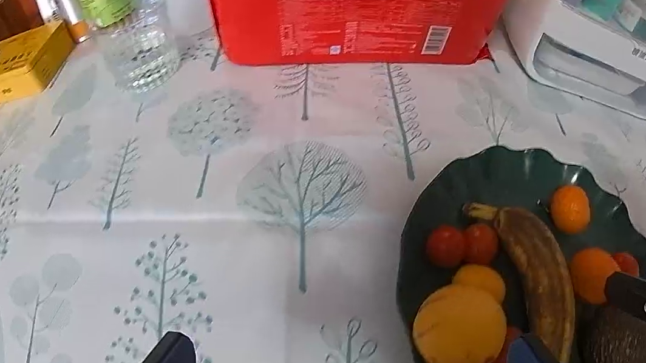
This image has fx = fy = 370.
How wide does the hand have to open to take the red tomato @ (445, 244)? 2.7 cm
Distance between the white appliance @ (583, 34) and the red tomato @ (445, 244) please Just about 27.2 cm.
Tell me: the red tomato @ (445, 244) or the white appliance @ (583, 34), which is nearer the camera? The closer one is the red tomato.
